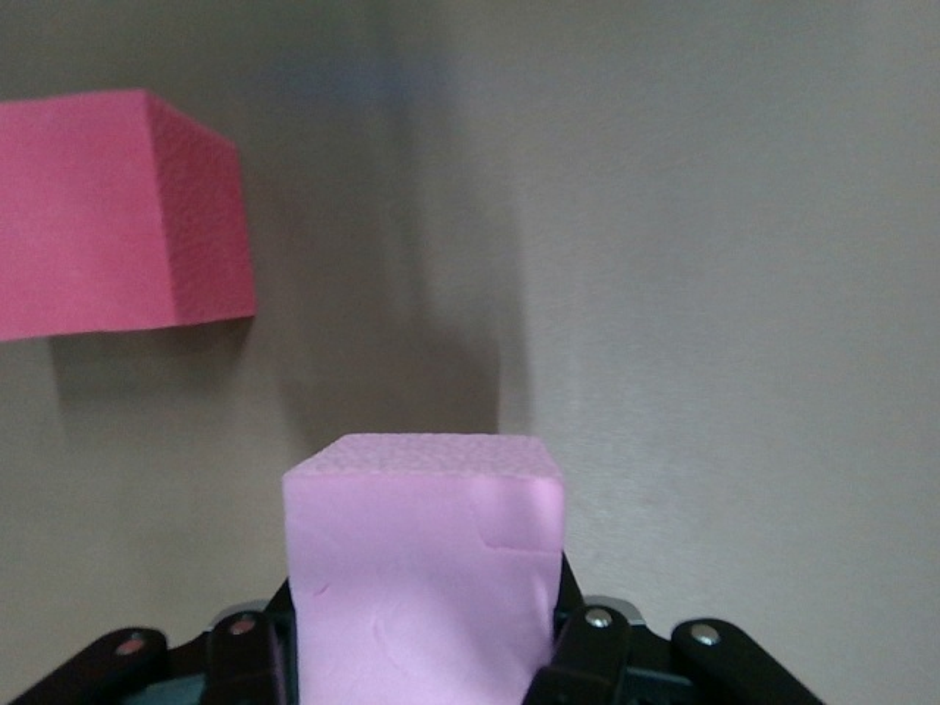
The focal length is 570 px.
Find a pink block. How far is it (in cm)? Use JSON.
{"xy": [125, 234], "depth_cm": 14.4}
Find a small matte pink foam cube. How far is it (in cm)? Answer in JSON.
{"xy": [426, 536], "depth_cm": 12.0}
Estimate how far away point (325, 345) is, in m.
0.207
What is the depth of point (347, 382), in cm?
20.9
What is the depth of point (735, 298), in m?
0.205
